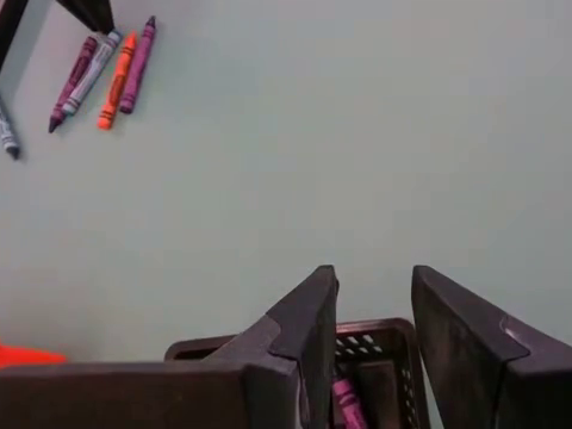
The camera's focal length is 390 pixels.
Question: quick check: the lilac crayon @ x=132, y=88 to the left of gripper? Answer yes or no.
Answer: yes

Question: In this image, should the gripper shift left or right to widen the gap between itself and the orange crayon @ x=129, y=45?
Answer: right

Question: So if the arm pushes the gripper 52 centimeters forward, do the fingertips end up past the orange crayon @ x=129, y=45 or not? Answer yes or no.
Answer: yes

